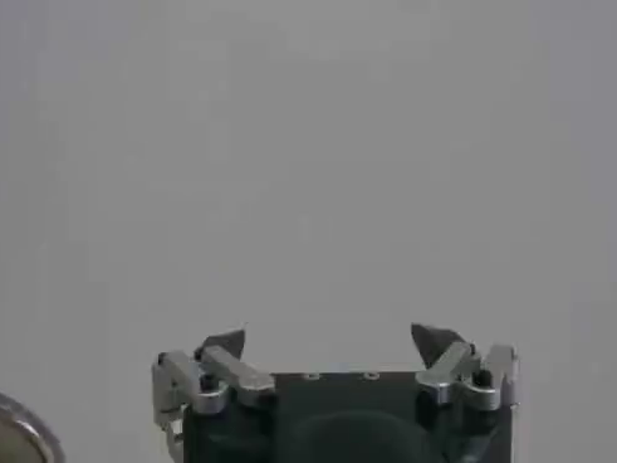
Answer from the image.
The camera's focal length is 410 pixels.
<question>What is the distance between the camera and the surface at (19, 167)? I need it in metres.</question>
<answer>About 0.704 metres.</answer>
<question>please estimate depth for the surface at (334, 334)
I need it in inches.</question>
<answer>About 19.9 inches.</answer>
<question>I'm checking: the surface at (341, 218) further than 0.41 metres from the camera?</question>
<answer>Yes.</answer>
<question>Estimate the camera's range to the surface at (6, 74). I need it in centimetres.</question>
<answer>About 76.1 centimetres.</answer>
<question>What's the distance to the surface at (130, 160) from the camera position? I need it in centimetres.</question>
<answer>About 64.6 centimetres.</answer>
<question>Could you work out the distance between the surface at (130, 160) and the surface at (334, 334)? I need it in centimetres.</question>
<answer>About 41.8 centimetres.</answer>
